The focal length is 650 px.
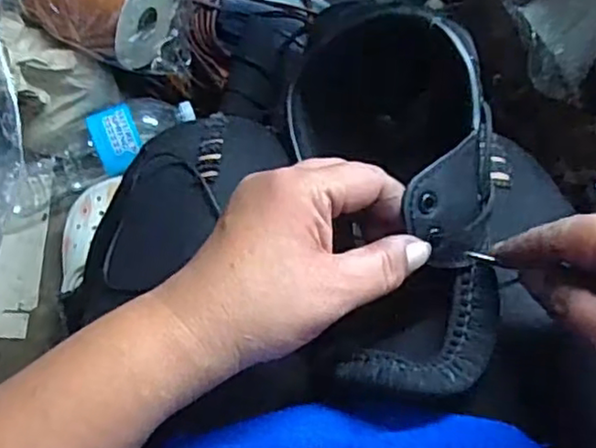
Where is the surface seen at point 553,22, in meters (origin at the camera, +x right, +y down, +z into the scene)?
(0.186, -0.147, 0.507)

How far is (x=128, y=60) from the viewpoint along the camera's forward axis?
0.722 metres

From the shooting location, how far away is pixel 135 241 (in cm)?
35.7

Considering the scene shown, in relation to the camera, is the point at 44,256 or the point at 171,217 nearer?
the point at 171,217

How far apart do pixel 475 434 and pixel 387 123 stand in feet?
0.654

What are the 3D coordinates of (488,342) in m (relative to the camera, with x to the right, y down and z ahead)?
(0.087, 0.055, 0.309)

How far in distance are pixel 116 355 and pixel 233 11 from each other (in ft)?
2.048

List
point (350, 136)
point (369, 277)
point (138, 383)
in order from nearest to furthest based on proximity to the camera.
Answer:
point (138, 383) → point (369, 277) → point (350, 136)

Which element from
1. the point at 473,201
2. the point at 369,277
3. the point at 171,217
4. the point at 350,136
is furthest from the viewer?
the point at 350,136

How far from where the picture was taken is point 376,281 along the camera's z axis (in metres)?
0.275

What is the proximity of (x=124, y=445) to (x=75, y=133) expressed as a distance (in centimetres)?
59.3

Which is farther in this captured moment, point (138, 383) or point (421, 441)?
point (421, 441)

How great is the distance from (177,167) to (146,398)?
152mm

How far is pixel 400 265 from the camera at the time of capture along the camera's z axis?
0.287 metres

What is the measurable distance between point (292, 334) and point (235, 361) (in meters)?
0.025

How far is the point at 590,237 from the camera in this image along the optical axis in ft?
0.881

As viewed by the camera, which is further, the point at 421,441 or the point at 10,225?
the point at 10,225

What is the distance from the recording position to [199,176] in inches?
13.67

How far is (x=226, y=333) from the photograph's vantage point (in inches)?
9.80

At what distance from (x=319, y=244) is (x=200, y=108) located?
0.566 meters

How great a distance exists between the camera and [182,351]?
0.244 meters

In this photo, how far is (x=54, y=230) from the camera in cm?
77.3

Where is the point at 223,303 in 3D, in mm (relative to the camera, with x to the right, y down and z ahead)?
(-29, 31, 252)
